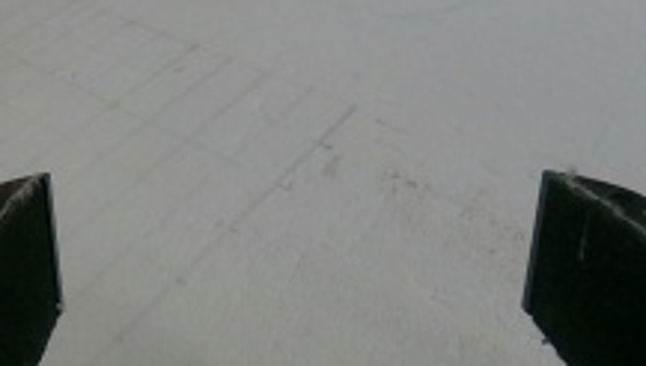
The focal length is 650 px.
In camera coordinates, the surface at x=480, y=302 has a depth of 17.7cm.
Seen from the camera, the surface at x=459, y=156 lies further off than the surface at x=587, y=293 by about 12.6cm.
Measured from the camera, the white gridded mat at x=296, y=129 is 22.7cm away.
From where the picture was taken, the surface at x=49, y=117 is about 23.2cm away.
